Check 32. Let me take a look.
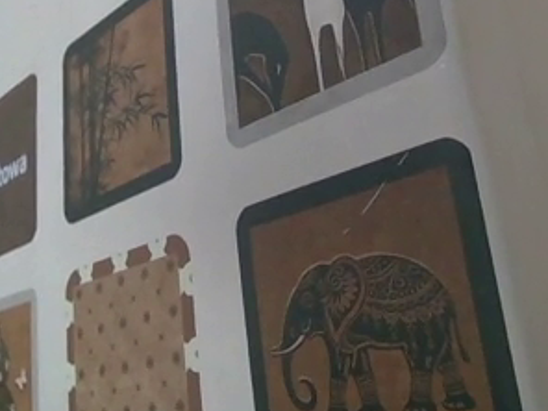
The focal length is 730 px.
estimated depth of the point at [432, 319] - 3.3 in
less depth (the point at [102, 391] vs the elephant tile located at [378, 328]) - the elephant tile located at [378, 328]
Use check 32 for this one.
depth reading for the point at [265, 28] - 4.3 in
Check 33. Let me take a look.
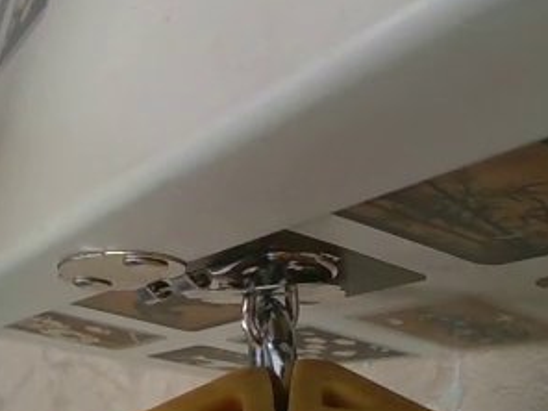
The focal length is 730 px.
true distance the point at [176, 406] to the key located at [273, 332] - 0.6 in
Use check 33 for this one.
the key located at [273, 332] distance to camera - 3.6 in
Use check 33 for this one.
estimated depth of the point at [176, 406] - 3.2 in
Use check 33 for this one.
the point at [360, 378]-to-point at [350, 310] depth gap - 0.9 in
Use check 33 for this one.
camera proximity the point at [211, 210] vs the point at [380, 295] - the point at [211, 210]
